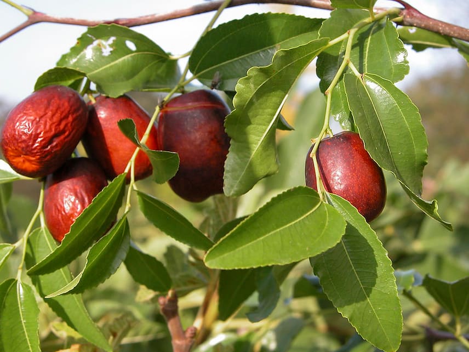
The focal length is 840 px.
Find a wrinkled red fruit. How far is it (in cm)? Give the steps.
Position in the image: (196, 142)
Edges: (192, 92), (199, 200)
Apparent size = sqrt((199 - 192)**2 + (200 - 92)**2) = 108 px
Physical size ~ 3.4 cm
Depth = focal length * physical size / apparent size = 840 * 3.4 / 108 = 26.4 cm
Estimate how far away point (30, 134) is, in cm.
25.0
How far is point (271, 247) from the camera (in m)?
0.215
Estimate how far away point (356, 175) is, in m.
0.235
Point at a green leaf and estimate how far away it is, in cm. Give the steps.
Position in the image: (261, 117)
Edges: (228, 194), (290, 49)
Apparent size = sqrt((290 - 228)**2 + (194 - 49)**2) = 158 px
Physical size ~ 4.5 cm
Depth = focal length * physical size / apparent size = 840 * 4.5 / 158 = 23.9 cm
